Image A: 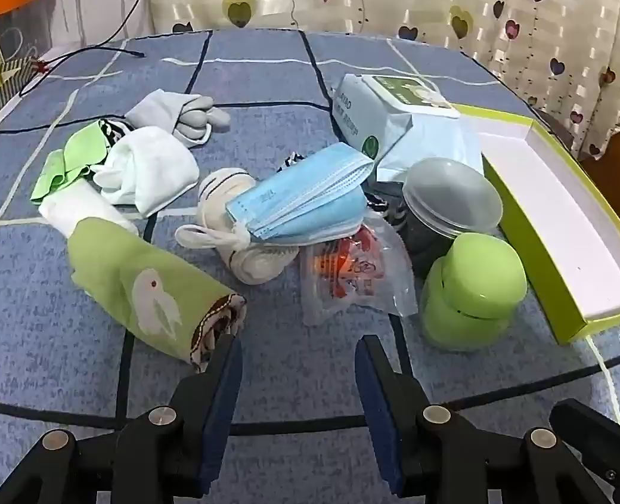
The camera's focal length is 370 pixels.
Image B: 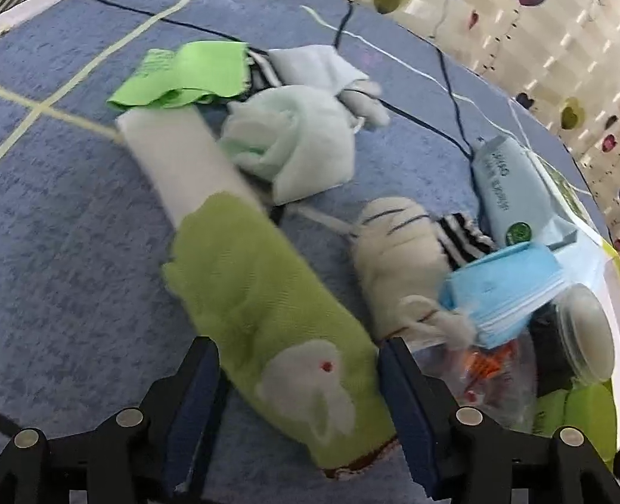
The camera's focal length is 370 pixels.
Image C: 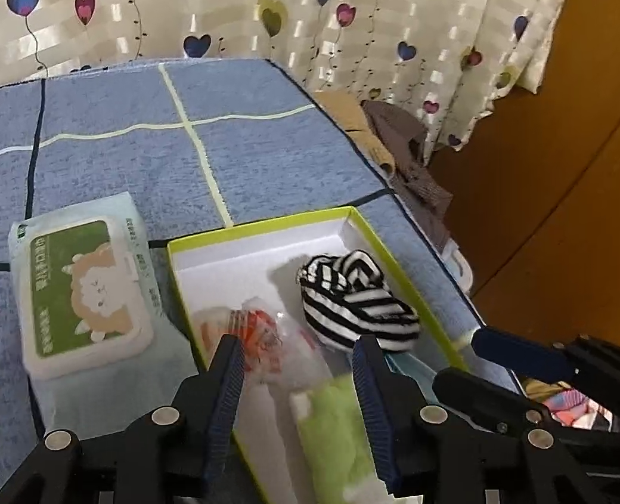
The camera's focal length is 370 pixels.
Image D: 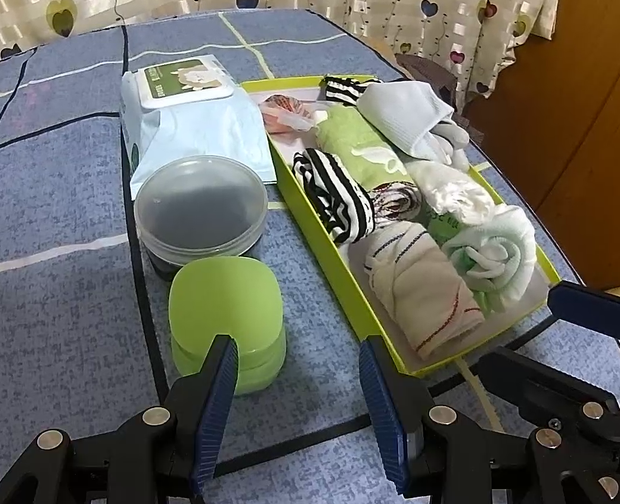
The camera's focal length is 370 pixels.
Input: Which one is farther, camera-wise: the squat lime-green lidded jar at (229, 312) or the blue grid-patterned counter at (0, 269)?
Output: the blue grid-patterned counter
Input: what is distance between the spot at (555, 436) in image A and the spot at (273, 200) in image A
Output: approximately 16.4 cm
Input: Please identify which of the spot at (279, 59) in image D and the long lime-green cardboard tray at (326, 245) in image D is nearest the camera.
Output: the long lime-green cardboard tray at (326, 245) in image D
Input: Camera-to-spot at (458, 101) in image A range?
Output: approximately 45.9 cm
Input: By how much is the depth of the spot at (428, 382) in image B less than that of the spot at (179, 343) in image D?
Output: 4.3 cm
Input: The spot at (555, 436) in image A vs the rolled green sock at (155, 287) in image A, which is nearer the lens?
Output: the spot at (555, 436) in image A
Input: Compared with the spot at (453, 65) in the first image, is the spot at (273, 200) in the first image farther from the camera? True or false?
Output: false
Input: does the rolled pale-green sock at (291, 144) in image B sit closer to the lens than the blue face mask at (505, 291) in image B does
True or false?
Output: false
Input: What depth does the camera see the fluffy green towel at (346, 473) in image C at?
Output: approximately 16.4 cm
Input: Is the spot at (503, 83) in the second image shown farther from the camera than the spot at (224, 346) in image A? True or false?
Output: true
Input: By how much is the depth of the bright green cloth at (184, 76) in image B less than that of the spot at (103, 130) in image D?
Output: 9.0 cm
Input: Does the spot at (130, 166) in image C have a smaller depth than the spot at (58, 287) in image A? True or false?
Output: false
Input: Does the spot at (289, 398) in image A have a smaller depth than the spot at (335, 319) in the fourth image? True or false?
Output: true
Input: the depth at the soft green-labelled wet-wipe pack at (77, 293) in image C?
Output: approximately 14.7 cm
